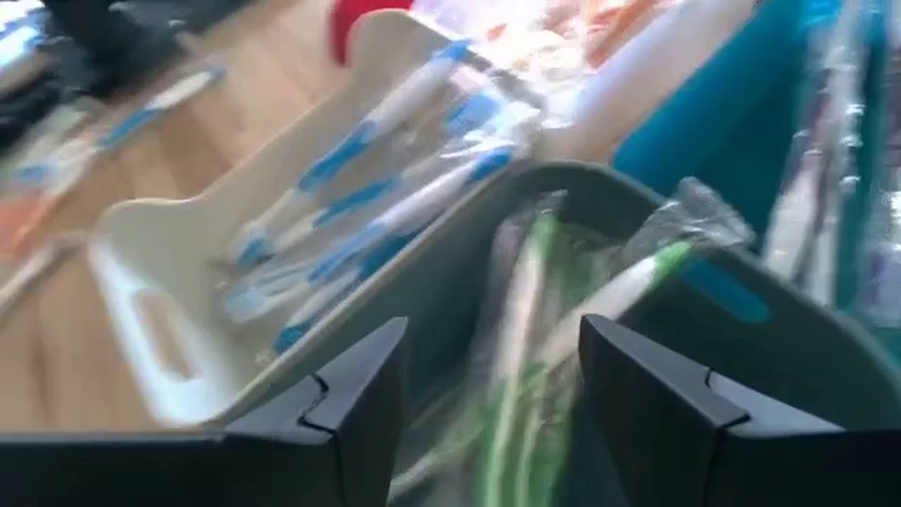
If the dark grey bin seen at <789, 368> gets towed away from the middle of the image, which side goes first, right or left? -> Right
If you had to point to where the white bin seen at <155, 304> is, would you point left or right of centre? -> Left
